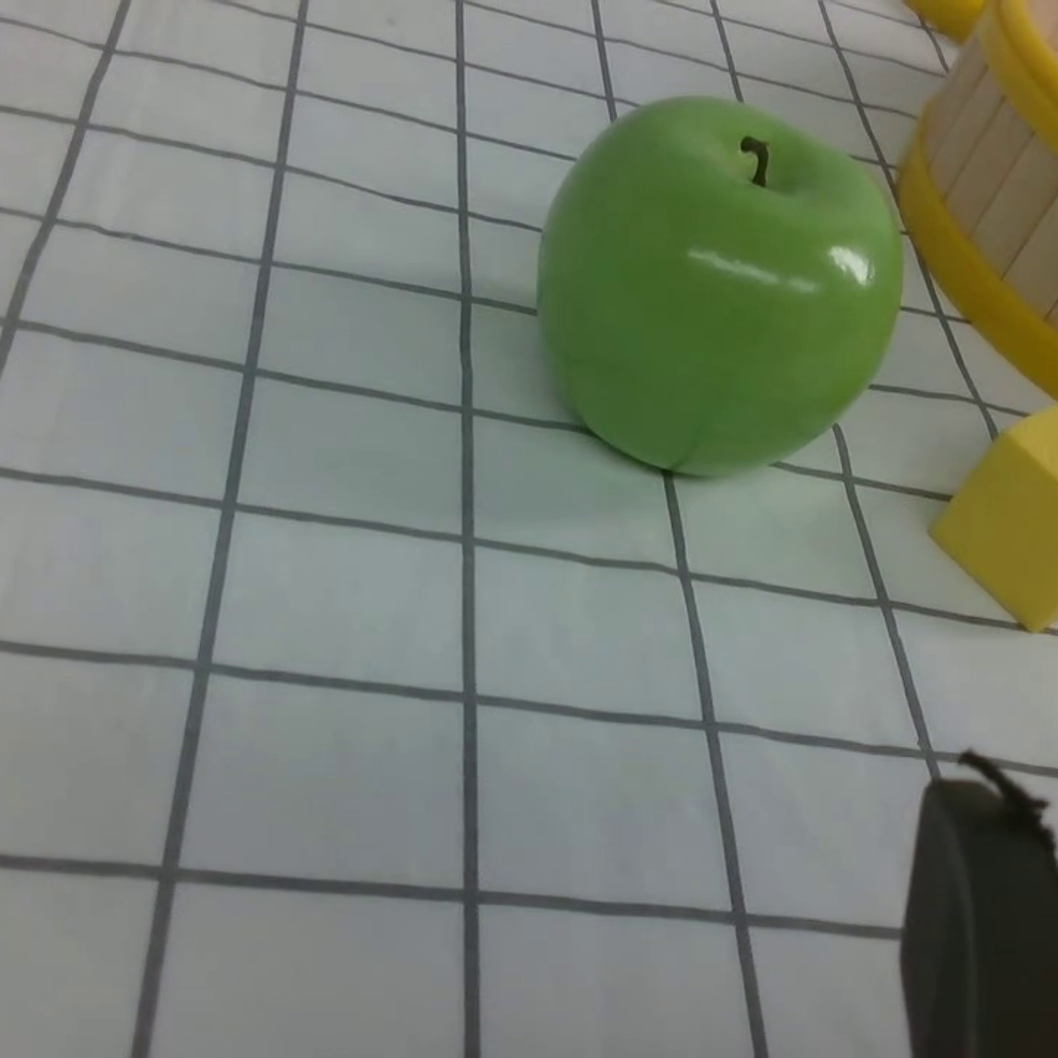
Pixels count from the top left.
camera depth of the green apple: 263 millimetres
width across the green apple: 78 millimetres
